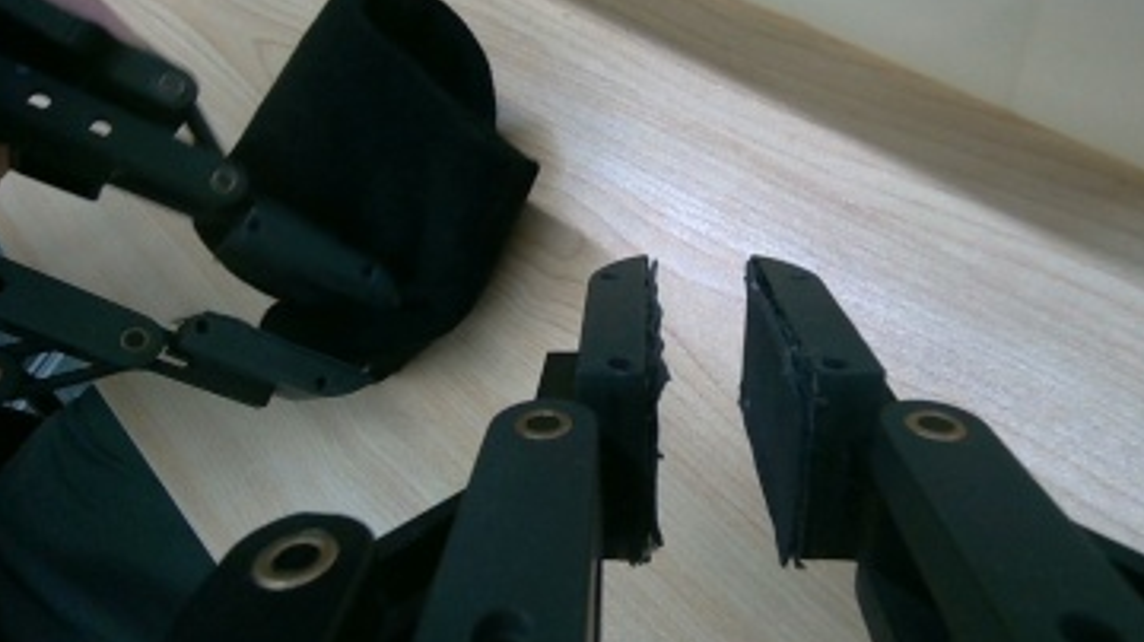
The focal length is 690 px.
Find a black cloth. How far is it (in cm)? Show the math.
Pixel: (373, 150)
Endpoints: (259, 108), (498, 252)
Size in the image = √((498 − 259)² + (252 − 108)²) = 279 px
Actual size ≈ 6.8 cm
Depth = focal length × actual size / size in the image = 690 × 6.8 / 279 = 16.8 cm
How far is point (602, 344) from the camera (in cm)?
7.7
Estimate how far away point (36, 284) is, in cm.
13.5
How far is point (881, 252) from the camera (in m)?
0.161
